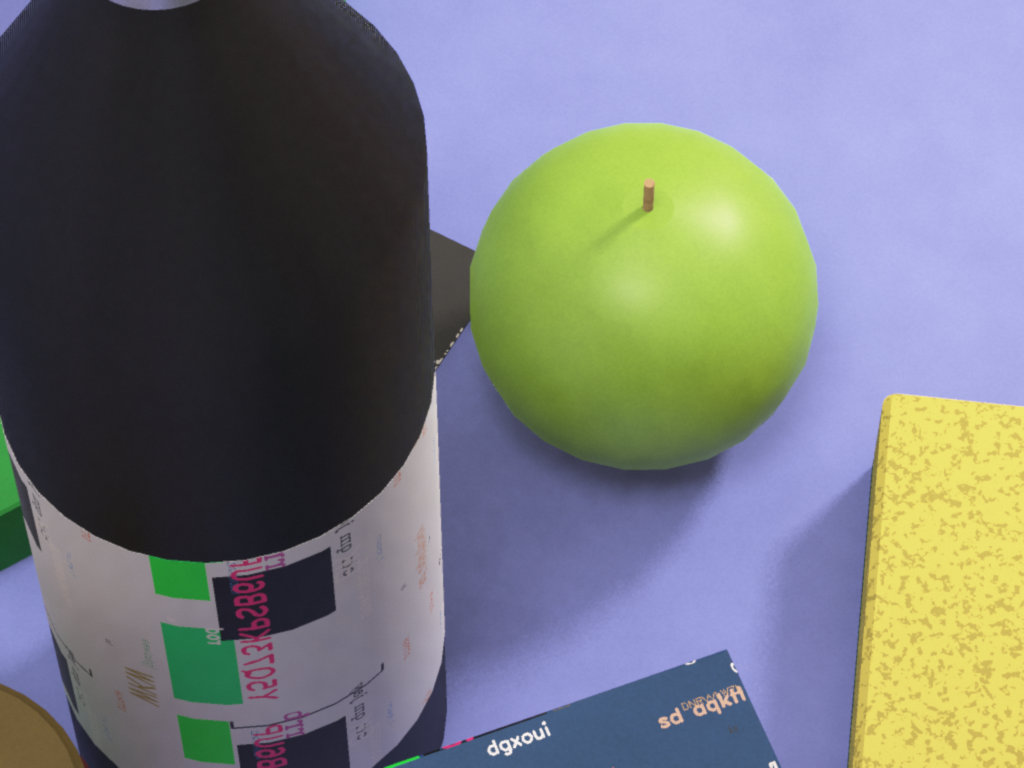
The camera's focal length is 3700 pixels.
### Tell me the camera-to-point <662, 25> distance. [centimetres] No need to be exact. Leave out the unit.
98

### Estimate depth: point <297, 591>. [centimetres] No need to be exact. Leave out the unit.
74

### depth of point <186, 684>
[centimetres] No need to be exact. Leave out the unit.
77

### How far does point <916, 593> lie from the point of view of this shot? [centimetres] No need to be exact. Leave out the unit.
85

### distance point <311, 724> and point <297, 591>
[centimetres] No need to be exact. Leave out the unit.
6

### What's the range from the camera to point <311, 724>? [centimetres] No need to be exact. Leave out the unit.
79

